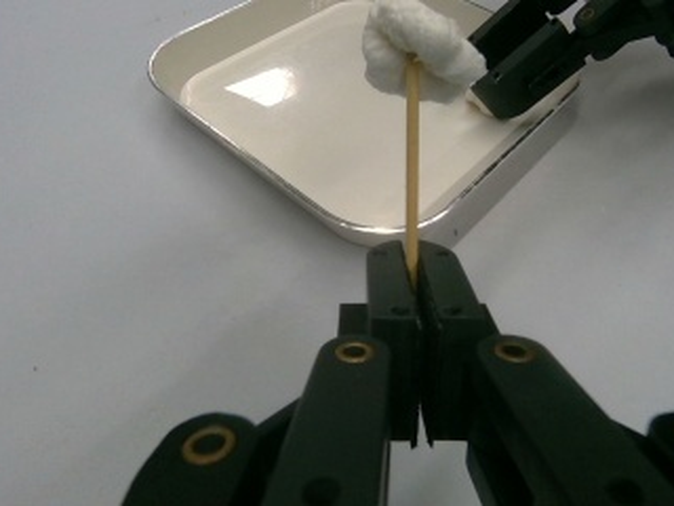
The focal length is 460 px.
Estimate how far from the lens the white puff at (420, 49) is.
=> 9.4 centimetres
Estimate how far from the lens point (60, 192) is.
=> 17.8 centimetres
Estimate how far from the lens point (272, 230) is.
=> 16.7 centimetres
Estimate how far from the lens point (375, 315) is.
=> 7.6 centimetres
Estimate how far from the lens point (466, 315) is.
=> 7.4 centimetres
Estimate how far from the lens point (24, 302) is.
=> 15.0 centimetres
